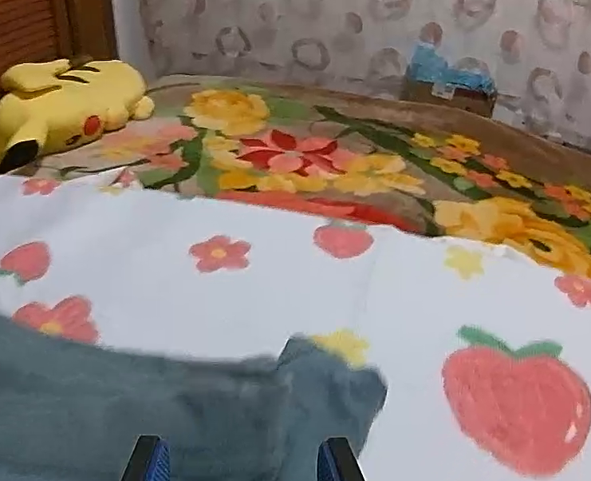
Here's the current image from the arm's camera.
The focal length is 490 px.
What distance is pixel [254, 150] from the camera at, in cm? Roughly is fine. 103
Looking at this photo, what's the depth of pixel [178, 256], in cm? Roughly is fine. 28
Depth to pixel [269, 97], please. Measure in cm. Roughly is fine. 124
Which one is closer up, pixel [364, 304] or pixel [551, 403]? pixel [551, 403]
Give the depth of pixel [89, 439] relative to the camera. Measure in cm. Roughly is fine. 17
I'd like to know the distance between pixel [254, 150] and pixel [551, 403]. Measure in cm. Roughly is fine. 89
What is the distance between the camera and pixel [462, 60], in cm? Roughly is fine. 173
